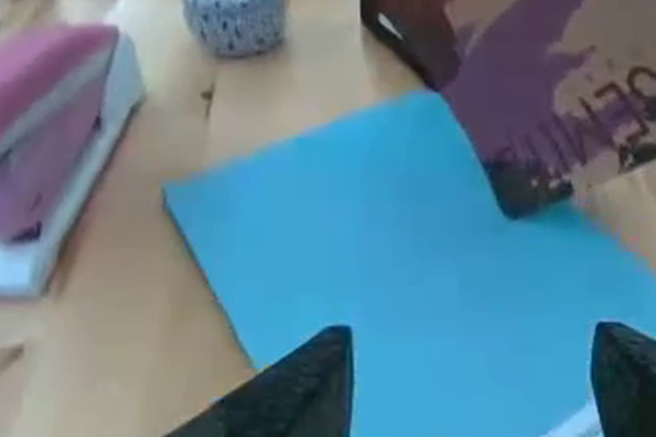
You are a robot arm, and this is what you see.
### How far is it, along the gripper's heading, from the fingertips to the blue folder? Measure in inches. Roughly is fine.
5 inches.

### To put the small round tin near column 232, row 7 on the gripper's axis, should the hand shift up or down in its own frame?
It's up.

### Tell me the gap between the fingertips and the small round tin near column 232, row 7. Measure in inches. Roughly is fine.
13 inches in a straight line.

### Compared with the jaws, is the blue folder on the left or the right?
Left.

